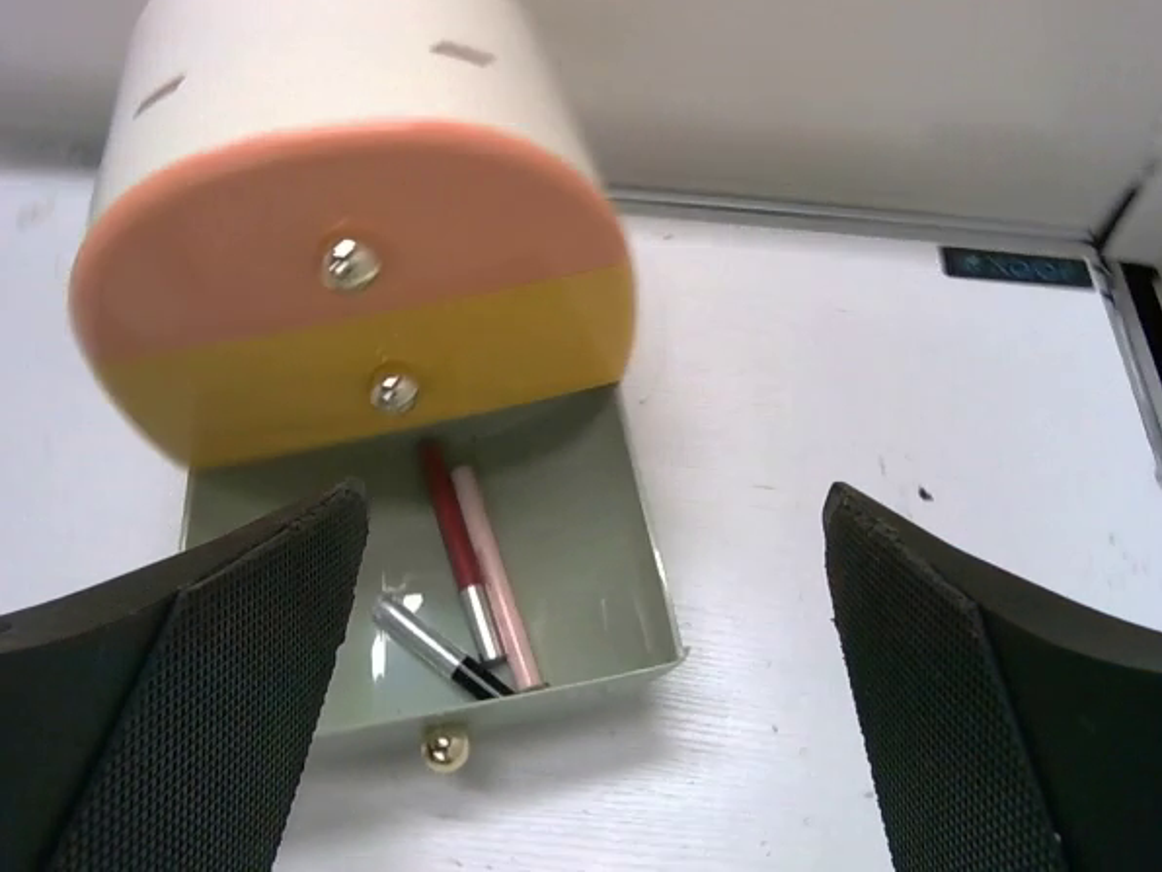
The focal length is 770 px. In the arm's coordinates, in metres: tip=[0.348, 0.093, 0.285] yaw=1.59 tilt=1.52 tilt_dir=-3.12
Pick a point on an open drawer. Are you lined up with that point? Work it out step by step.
Open drawer: pixel (628, 590)
Going straight down, the gripper lands at: (612, 782)
Gap right in the image: about 0.007 m
Gap up in the image: about 0.074 m
Image right, in the arm's axes = (cos(yaw), sin(yaw)) = (cos(1.59), sin(1.59)) = (-0.019, 1.000)
Image up, in the arm's axes = (-sin(yaw), cos(yaw)) = (-1.000, -0.019)
Move = gap right * image right + gap up * image up = 0.007 * (-0.019, 1.000) + 0.074 * (-1.000, -0.019) = (-0.074, 0.006) m
Target = tip + move = (0.348, 0.093) + (-0.074, 0.006) = (0.274, 0.099) m
Distance to move = sqrt((-0.074)^2 + 0.006^2) = 0.074 m
Lined up (within 0.02 m)? 0.074 >= 0.02, so no
